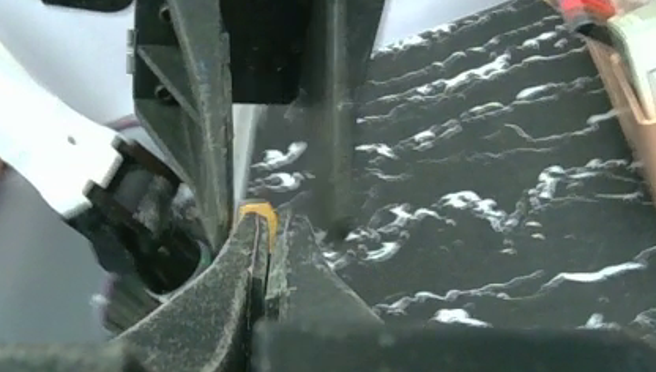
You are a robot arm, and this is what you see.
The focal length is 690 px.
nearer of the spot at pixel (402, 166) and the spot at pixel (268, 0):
the spot at pixel (268, 0)
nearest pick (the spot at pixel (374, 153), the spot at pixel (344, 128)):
the spot at pixel (344, 128)
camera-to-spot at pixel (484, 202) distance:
54 centimetres
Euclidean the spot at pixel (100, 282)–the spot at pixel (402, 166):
33 centimetres
